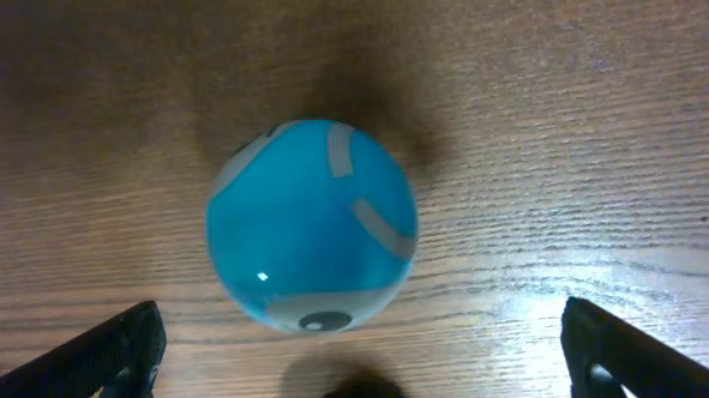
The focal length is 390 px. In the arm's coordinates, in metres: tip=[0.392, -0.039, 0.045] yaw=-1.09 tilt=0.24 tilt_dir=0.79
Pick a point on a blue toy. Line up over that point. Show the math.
Blue toy: at (311, 212)
Spot straight below the gripper: (350, 323)
Offset right in the image ≈ -0.009 m
Offset up in the image ≈ 0.027 m
Image right, in the arm's axes = (cos(yaw), sin(yaw)) = (cos(-1.09), sin(-1.09)) = (0.462, -0.887)
Image up, in the arm's axes = (-sin(yaw), cos(yaw)) = (0.887, 0.462)
Move = offset right · image right + offset up · image up = -0.009 · (0.462, -0.887) + 0.027 · (0.887, 0.462) = (0.020, 0.020) m
Target = tip + move = (0.392, -0.039) + (0.020, 0.020) = (0.412, -0.019) m
Length of the move = √(0.020² + 0.020²) = 0.028 m
Lined up before the move (within 0.02 m)? 0.028 ≥ 0.02, so no
